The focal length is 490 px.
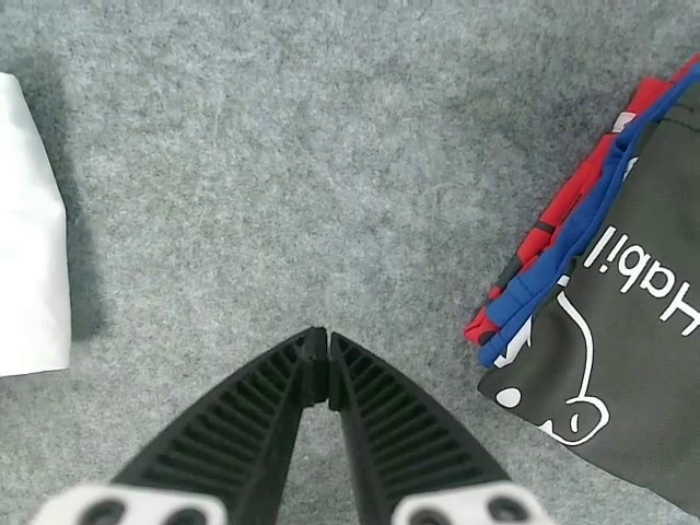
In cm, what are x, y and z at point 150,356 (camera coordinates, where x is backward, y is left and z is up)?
(-26.2, 11.1, -4.9)

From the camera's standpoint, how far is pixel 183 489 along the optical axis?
0.253 ft

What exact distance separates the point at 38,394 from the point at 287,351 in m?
0.215

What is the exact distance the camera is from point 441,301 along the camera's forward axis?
0.261m

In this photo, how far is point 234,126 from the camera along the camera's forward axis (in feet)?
0.793

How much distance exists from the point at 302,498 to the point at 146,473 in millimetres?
223

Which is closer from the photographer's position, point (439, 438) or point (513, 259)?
point (439, 438)

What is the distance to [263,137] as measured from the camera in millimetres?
243

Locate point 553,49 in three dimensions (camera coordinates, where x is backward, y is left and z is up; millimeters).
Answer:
(-240, -94, 103)

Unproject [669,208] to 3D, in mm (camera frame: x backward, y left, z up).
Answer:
(-199, -125, 22)

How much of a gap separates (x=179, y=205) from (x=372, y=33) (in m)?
0.126

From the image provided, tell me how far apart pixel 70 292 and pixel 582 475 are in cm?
29.7

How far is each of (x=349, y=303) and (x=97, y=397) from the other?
0.473 ft

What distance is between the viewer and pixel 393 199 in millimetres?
250

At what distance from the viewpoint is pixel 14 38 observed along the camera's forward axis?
0.760 feet

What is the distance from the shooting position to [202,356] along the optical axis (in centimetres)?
26.3

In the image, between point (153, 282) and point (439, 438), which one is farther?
point (153, 282)

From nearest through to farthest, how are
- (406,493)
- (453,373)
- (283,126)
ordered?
(406,493) → (283,126) → (453,373)

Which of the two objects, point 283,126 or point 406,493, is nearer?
point 406,493

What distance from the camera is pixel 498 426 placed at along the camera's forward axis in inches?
10.86

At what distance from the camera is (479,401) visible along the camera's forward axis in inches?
10.74

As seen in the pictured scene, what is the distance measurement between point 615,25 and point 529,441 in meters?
0.220

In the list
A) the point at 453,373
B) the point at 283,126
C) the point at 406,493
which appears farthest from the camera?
the point at 453,373
